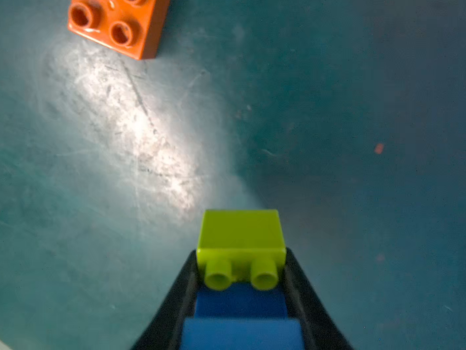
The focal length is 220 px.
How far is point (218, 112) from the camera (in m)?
0.120
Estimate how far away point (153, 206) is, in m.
0.137
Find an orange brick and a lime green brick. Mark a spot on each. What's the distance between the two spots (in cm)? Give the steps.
Orange brick: pixel (120, 0), depth ≈ 8.7 cm
Lime green brick: pixel (241, 251), depth ≈ 7.8 cm
Gap across the image ≈ 10.0 cm
Depth gap = 8.7 − 7.8 = 0.9 cm
Total distance = √(gap across the image² + depth gap²) = √(10.0² + 0.9²) = 10.0 cm
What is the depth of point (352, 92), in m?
0.119
